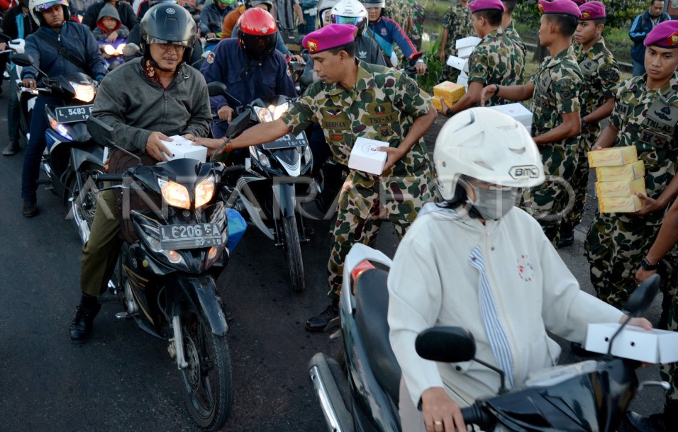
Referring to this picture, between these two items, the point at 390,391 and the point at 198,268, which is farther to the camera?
the point at 198,268

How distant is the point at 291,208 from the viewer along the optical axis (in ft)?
16.5

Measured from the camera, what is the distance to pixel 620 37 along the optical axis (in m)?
20.1

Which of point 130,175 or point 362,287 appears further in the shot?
point 130,175

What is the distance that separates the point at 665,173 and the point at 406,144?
1.68 metres

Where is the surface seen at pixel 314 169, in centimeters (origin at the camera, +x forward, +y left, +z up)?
(607, 22, 42)

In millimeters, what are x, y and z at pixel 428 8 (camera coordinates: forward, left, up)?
(26118, -3494, 8156)

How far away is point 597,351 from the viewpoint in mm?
2126

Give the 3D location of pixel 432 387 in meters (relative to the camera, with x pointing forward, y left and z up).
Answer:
(2.09, -0.29, -0.53)

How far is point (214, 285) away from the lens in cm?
348

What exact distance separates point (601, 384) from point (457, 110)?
4.70 metres

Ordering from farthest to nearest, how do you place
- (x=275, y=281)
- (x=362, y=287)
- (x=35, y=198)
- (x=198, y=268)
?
(x=35, y=198) → (x=275, y=281) → (x=198, y=268) → (x=362, y=287)

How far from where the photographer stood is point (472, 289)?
2232 millimetres

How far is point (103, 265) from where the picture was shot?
408 cm

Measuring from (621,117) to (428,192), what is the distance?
1450 millimetres

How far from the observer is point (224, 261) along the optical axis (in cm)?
362

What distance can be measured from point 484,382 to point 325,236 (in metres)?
4.05

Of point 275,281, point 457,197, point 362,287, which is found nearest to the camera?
point 457,197

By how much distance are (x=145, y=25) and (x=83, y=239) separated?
206 centimetres

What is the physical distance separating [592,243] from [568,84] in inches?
45.5

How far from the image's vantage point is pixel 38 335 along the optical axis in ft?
14.2

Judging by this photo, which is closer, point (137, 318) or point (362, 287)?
point (362, 287)

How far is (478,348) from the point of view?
2222 millimetres
